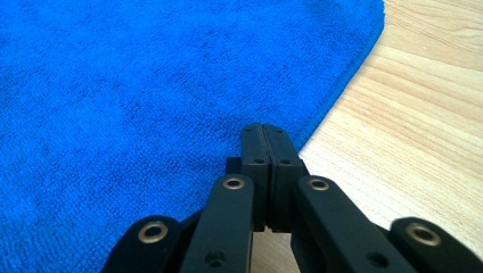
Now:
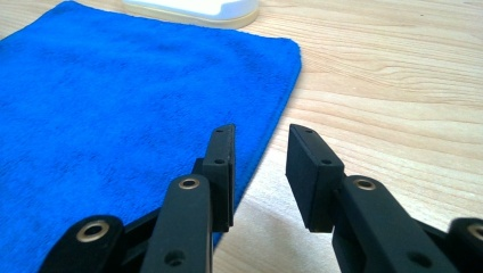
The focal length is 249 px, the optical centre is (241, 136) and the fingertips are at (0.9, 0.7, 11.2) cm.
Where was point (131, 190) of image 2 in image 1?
[156, 133]
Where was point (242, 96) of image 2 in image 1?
[302, 49]
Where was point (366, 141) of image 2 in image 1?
[433, 111]
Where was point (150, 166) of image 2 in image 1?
[183, 111]
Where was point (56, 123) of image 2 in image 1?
[79, 37]
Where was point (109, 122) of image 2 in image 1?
[140, 48]
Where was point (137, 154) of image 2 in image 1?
[168, 92]
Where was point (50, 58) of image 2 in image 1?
out of view
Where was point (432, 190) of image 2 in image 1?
out of view
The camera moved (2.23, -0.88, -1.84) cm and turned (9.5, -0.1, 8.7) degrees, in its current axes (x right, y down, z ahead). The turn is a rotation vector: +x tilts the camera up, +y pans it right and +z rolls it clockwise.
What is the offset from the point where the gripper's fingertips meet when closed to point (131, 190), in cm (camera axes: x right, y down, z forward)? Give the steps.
Match in image 1: (156, 133)
Lens distortion: small
Without the rotation = (156, 133) rotated by (-9.5, 0.1, -8.7) degrees = (159, 188)
Shift in x = 159 - 131 = 28 px
Pixels from centre = 159 - 241 = -82 px
Depth = (focal length · move right - pixels from centre · move ahead) / shift = (249 · 2.23 - (-82) · (-1.84)) / 28 = (555.27 - 150.88) / 28 = 404.39 / 28 = 14.4 cm
Right of the camera = (x - centre x) · depth / focal length = (131 - 241) · 14.4 / 249 = -6.4 cm
Down from the camera = (y - centre y) · depth / focal length = (190 - 136) · 14.4 / 249 = 3.1 cm
From the fingertips = (right, down, depth) - fingertips = (-6.4, 3.1, 14.4) - (0.9, 0.7, 11.2) = (-7.3, 2.4, 3.2) cm
Would closing now pinch that exact spot? no
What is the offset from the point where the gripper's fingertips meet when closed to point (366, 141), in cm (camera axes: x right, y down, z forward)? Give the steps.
Match in image 1: (433, 111)
Lens distortion: small
Without the rotation = (433, 111) rotated by (-9.5, 0.1, -8.7) degrees = (428, 124)
Shift in x = 428 - 366 = 62 px
Pixels from centre = 428 - 241 = 187 px
Depth = (focal length · move right - pixels from centre · move ahead) / shift = (249 · 2.23 - 187 · (-1.84)) / 62 = (555.27 - (-344.08)) / 62 = 899.35 / 62 = 14.5 cm
Right of the camera = (x - centre x) · depth / focal length = (366 - 241) · 14.5 / 249 = 7.3 cm
Down from the camera = (y - centre y) · depth / focal length = (141 - 136) · 14.5 / 249 = 0.3 cm
From the fingertips = (right, down, depth) - fingertips = (7.3, 0.3, 14.5) - (0.9, 0.7, 11.2) = (6.4, -0.4, 3.3) cm
Would closing now pinch that exact spot? no
